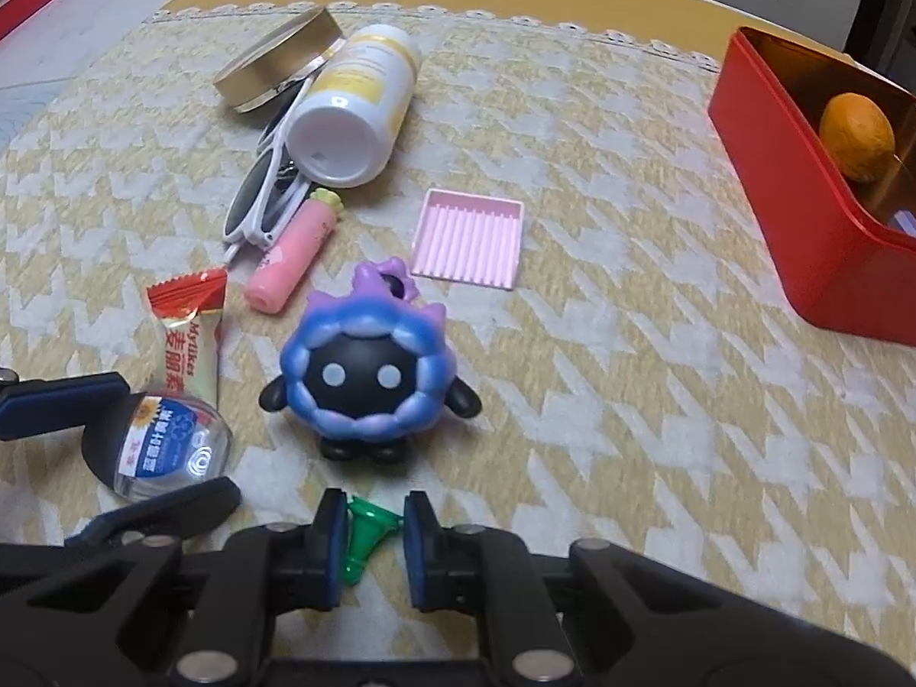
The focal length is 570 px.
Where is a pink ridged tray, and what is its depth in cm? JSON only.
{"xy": [470, 238], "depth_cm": 22.9}
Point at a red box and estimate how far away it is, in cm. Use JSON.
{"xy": [848, 261], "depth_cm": 16.8}
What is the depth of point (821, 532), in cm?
15.5
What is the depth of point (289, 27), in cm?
27.8
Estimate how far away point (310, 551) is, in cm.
9.9
